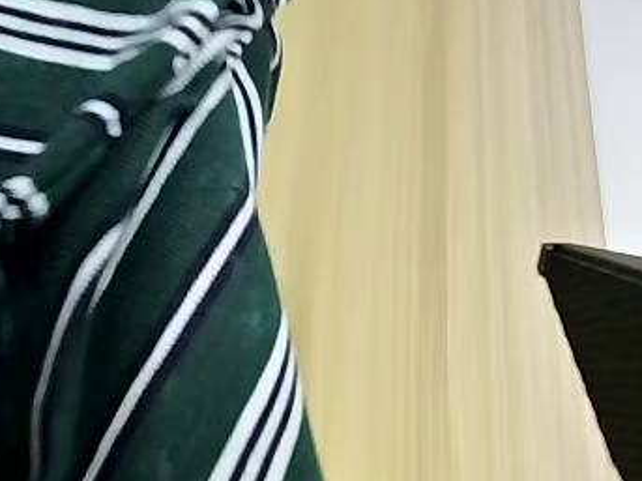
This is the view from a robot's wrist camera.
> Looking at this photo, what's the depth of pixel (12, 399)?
~3.3 in
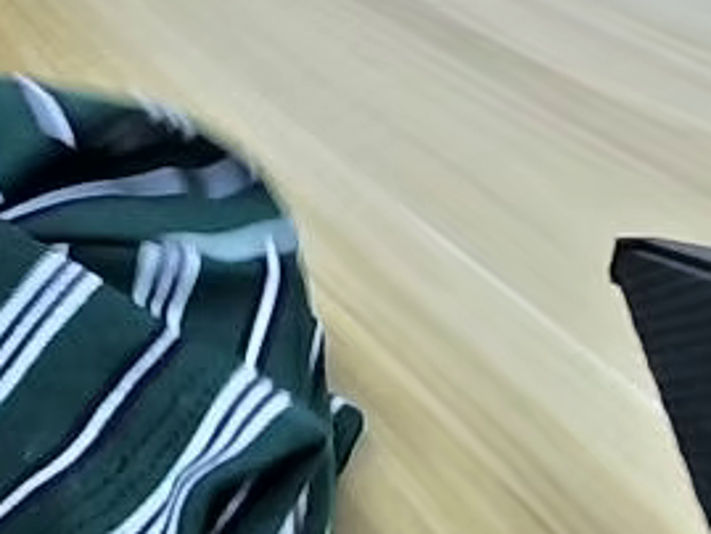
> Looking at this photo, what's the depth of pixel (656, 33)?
~15.3 in
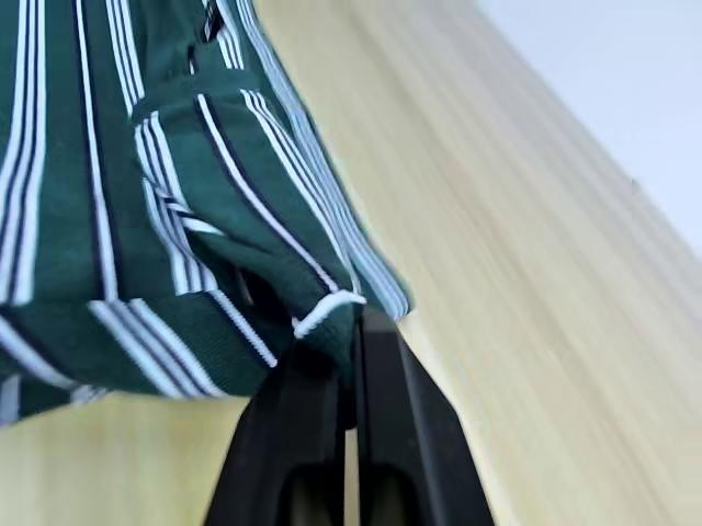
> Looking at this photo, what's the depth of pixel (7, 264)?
~4.2 in
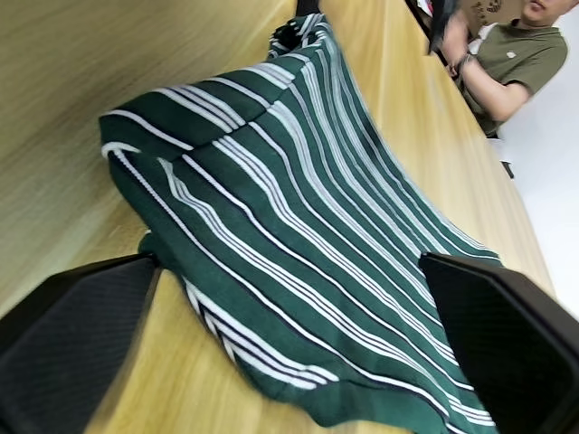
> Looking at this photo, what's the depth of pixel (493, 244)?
~17.6 in
